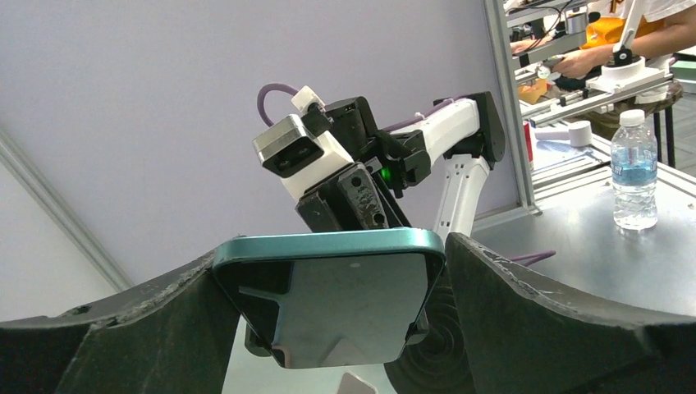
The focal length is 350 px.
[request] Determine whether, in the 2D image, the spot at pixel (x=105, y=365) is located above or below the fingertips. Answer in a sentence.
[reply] The spot at pixel (x=105, y=365) appears below the fingertips in the 2D image.
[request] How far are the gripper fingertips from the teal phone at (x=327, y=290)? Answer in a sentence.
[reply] The gap from the gripper tips to the teal phone at (x=327, y=290) is around 1.5 in.
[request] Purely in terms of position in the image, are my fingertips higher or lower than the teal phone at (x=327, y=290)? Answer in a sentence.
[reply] In the image, the fingertips appear higher than the teal phone at (x=327, y=290).
